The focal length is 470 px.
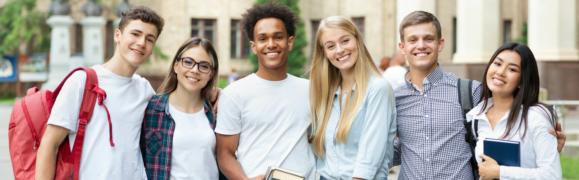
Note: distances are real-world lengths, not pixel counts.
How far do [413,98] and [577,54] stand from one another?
44.3 ft

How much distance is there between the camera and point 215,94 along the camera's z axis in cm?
338

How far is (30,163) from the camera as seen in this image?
109 inches

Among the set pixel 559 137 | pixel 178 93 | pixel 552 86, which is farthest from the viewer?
pixel 552 86

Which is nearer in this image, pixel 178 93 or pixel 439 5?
pixel 178 93

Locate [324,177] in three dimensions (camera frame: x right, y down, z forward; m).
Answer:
(0.23, 0.56, 3.00)

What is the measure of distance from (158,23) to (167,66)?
2116 cm

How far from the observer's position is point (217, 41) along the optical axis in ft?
78.8

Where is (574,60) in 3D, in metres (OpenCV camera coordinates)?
(8.45, -0.88, 13.80)

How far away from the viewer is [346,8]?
2394 cm

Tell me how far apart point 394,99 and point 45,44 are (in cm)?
2534

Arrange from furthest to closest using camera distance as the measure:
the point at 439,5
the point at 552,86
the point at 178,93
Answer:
1. the point at 439,5
2. the point at 552,86
3. the point at 178,93

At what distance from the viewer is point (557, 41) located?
44.7ft

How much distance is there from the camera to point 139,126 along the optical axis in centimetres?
306

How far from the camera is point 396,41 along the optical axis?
22.5 metres

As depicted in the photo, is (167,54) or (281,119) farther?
(167,54)

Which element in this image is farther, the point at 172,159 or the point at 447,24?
the point at 447,24

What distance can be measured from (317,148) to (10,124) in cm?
190

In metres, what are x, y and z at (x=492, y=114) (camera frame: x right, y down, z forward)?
(1.22, 0.15, 2.81)

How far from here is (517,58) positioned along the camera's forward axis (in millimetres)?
2715

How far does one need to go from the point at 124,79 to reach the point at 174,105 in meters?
0.37

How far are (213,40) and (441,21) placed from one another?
11.6m

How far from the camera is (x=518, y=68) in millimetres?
2707
